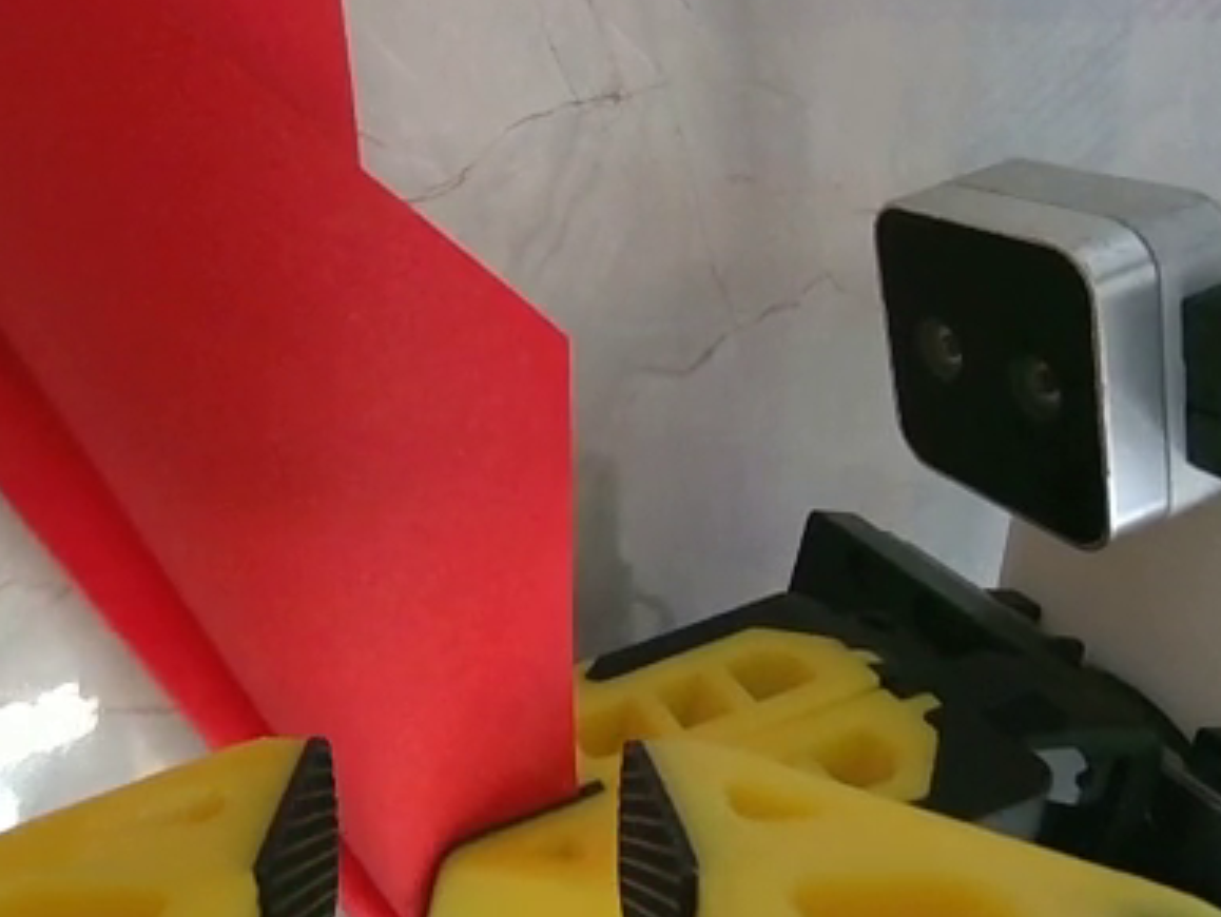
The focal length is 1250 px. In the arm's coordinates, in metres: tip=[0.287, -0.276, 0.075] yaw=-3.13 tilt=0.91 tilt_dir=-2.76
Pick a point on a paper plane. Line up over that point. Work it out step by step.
Paper plane: pixel (109, 207)
Where the gripper would land: (55, 618)
Gap right in the picture ≈ 0.000 m
Gap up in the picture ≈ 0.043 m
Picture right, in the arm's axes = (cos(yaw), sin(yaw)) = (cos(-3.13), sin(-3.13)) = (-1.000, -0.012)
Picture up, in the arm's axes = (-sin(yaw), cos(yaw)) = (0.012, -1.000)
Move = gap right × picture right + gap up × picture up = 0.000 × (-1.000, -0.012) + 0.043 × (0.012, -1.000) = (0.001, -0.043) m
Goal = tip + move = (0.287, -0.276) + (0.001, -0.043) = (0.288, -0.319) m
Length of the move = √(0.001² + (-0.043)²) = 0.043 m
Lined up already (within 0.02 m)? 0.043 ≥ 0.02, so no
